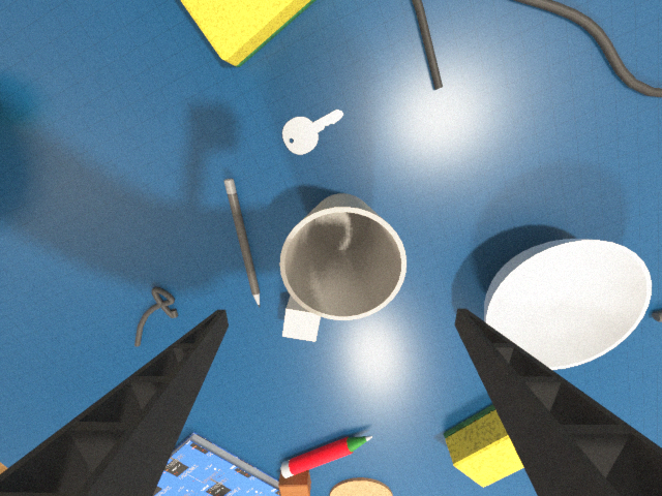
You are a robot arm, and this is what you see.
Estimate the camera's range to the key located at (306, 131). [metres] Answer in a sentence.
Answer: The range from the camera to the key located at (306, 131) is 0.231 m.
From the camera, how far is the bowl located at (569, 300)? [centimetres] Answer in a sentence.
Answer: Seen from the camera, the bowl located at (569, 300) lies at a depth of 27.8 cm.
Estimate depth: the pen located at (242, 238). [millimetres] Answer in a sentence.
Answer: The pen located at (242, 238) has a depth from the camera of 263 mm.
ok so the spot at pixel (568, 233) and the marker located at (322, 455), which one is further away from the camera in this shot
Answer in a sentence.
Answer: Between the spot at pixel (568, 233) and the marker located at (322, 455), the greater distance from the camera belongs to the marker located at (322, 455).
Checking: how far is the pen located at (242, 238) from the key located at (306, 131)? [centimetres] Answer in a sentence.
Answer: The real-world distance between the pen located at (242, 238) and the key located at (306, 131) is approximately 10.8 cm.
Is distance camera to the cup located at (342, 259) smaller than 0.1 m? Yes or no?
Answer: No.
